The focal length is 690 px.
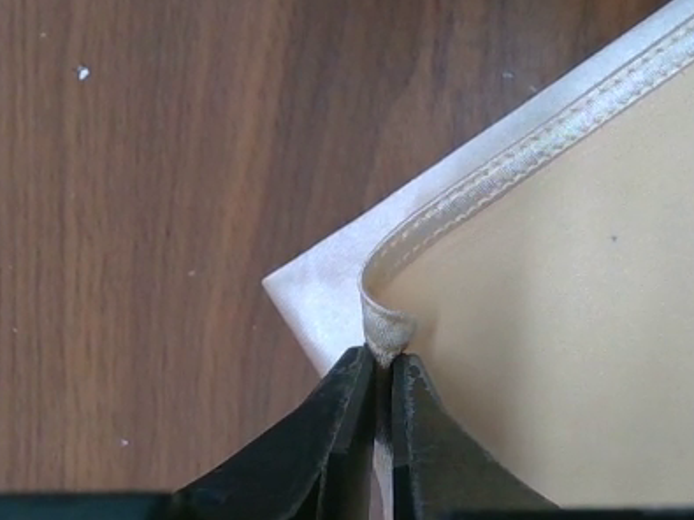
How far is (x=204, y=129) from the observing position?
0.20 meters

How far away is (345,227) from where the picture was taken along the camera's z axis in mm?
172

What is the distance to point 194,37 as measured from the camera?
194mm

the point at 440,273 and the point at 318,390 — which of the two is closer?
the point at 318,390

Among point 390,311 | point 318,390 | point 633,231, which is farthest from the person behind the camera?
point 390,311

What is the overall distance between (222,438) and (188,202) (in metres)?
0.07

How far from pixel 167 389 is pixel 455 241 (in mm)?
98

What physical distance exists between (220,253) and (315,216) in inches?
1.22

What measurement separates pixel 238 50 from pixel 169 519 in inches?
6.71

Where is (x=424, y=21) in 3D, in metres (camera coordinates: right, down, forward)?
(0.019, -0.059, 0.167)

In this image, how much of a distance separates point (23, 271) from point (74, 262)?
0.068ft

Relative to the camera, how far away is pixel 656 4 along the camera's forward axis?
0.14 metres

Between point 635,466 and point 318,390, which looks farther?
point 635,466

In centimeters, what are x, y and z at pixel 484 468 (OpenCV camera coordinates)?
(1.7, 2.6, 8.4)

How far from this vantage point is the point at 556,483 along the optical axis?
0.16 metres

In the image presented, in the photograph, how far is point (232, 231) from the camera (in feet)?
0.64

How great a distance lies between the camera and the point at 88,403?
219 mm

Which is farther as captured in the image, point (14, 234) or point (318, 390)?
point (14, 234)

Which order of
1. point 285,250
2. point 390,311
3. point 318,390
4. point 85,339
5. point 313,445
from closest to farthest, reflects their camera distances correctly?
point 313,445
point 318,390
point 390,311
point 285,250
point 85,339

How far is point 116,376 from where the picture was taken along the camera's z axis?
0.701ft

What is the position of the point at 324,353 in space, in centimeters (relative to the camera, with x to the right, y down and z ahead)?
(-0.5, 2.4, 17.7)

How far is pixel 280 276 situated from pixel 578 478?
0.09 meters

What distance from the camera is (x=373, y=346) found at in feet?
0.52
